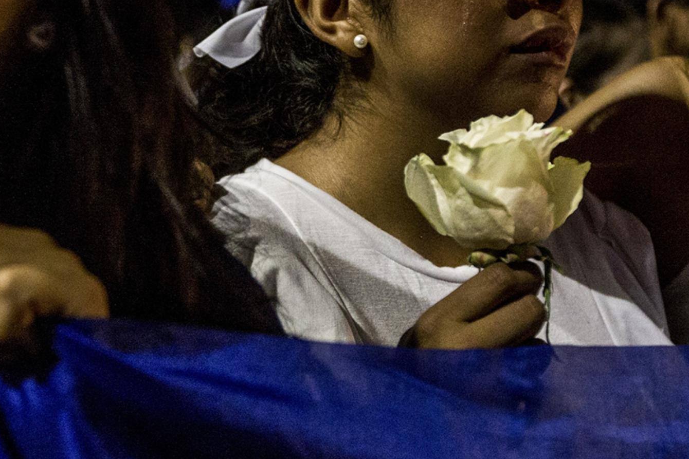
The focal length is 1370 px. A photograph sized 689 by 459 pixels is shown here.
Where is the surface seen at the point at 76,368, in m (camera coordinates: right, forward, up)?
(-0.28, 1.46, -0.15)

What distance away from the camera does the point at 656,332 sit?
7.31 ft

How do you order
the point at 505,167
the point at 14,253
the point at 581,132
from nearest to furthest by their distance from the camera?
the point at 14,253
the point at 505,167
the point at 581,132

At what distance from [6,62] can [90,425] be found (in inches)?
15.7

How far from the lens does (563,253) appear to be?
7.39ft

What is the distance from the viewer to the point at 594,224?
236 centimetres

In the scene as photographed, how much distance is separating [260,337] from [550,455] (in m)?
0.38

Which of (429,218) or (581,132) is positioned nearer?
(429,218)

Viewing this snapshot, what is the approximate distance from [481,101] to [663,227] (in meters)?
0.53

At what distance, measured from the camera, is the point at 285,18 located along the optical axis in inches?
91.1

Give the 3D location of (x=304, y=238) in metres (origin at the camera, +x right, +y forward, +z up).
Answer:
(-0.06, 2.01, -0.01)

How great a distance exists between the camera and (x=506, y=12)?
210 centimetres

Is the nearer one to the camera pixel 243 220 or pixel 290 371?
pixel 290 371

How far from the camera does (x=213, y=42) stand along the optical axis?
7.75 feet

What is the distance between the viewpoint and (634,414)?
1.73 m

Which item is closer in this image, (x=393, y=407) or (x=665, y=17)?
(x=393, y=407)

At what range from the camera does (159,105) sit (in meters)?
1.59

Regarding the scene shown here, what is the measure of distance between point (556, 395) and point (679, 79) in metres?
1.11

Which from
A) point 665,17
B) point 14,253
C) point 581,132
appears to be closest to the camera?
point 14,253

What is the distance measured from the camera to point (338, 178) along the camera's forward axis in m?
2.17

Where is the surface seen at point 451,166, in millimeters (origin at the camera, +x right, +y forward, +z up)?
(134, 1720, 80)

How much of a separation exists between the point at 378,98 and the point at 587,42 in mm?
2210

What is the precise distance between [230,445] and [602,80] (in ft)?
9.91
